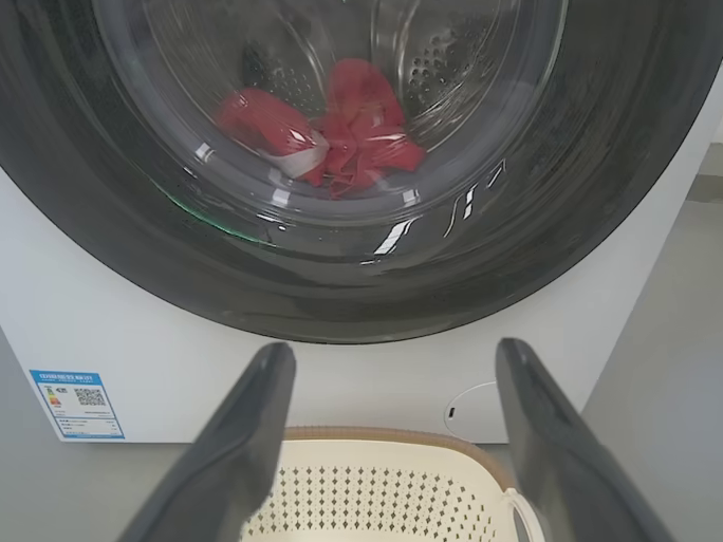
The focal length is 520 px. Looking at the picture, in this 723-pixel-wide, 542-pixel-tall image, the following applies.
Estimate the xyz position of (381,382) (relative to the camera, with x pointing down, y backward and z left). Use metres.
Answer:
(0.120, -0.549, -0.020)

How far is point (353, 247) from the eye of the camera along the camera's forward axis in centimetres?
41.4

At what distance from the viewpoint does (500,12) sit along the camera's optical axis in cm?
37.2

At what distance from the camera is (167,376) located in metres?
0.540

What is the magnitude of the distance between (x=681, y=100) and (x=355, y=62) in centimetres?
26.6

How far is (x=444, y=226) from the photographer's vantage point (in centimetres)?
40.4

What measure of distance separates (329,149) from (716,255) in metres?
0.910

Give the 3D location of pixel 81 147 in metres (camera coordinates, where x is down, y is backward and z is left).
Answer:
(-0.083, -0.357, 0.188)

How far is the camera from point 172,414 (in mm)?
579

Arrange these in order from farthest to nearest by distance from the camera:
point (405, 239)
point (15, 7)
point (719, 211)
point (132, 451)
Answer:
point (719, 211) → point (132, 451) → point (405, 239) → point (15, 7)

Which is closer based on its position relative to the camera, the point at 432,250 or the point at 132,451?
the point at 432,250

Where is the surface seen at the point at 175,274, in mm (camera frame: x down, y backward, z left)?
(3, -407, 143)

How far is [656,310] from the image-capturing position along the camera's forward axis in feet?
2.811

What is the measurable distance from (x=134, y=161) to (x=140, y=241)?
5.9 centimetres

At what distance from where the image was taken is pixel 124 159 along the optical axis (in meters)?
0.368

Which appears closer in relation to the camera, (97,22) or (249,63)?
(97,22)

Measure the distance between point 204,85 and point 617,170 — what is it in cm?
34.2

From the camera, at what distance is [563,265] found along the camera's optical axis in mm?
394

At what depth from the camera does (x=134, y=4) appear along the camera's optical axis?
366mm

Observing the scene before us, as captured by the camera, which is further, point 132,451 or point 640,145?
point 132,451

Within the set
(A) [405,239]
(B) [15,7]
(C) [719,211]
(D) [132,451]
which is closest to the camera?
(B) [15,7]

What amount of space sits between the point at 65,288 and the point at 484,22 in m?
0.414

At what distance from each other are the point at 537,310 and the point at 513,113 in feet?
0.633
